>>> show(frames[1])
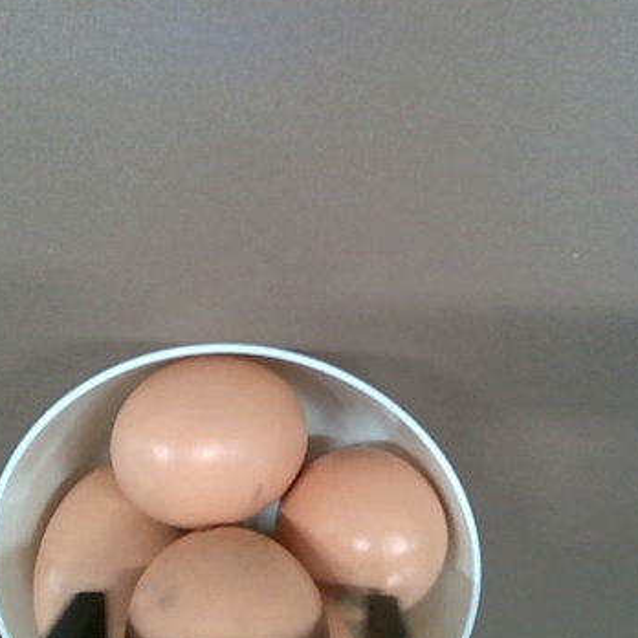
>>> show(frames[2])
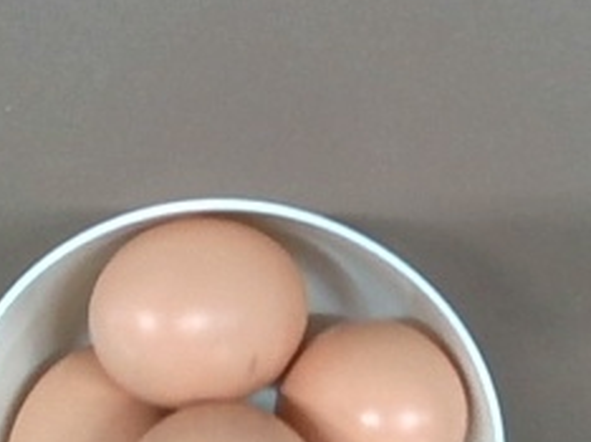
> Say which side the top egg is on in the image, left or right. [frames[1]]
left
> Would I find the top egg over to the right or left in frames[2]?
left
